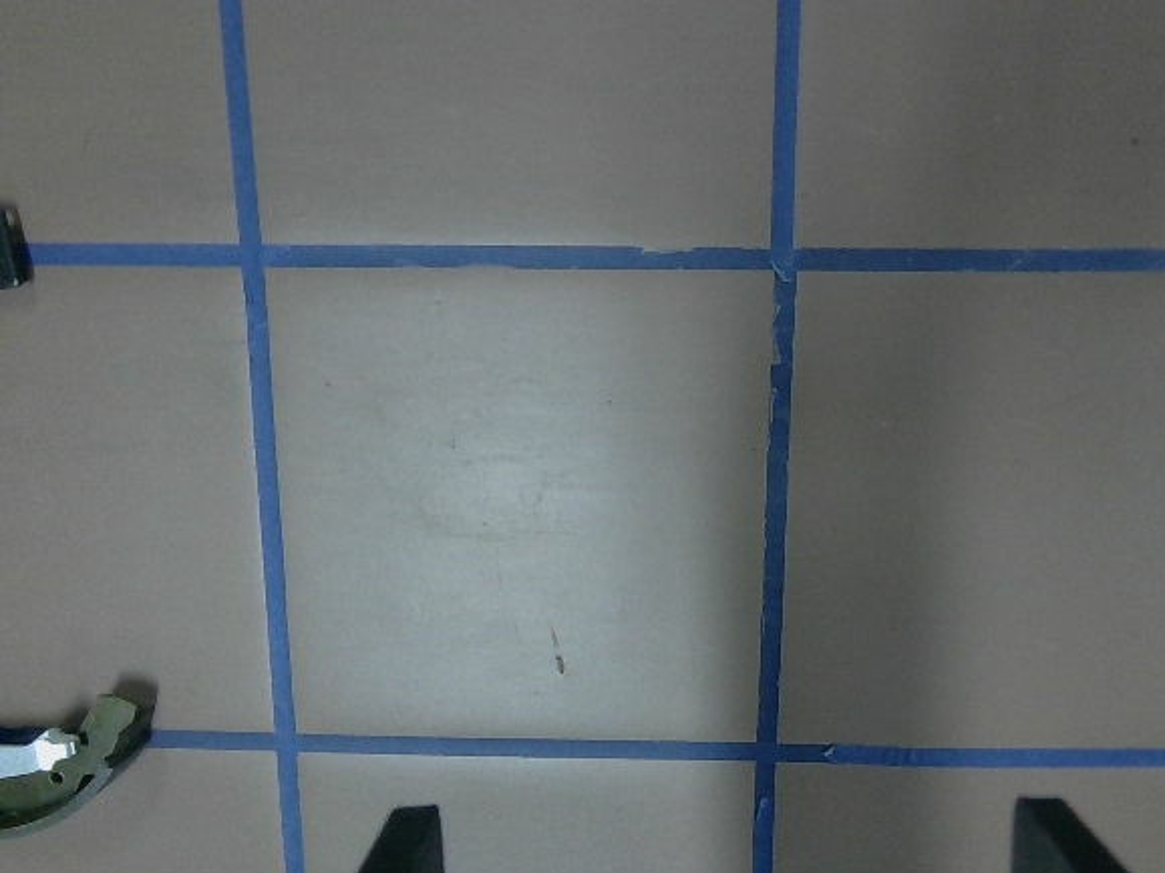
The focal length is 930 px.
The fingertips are 28.4 centimeters off the table.
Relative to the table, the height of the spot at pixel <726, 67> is 0.0 centimeters.
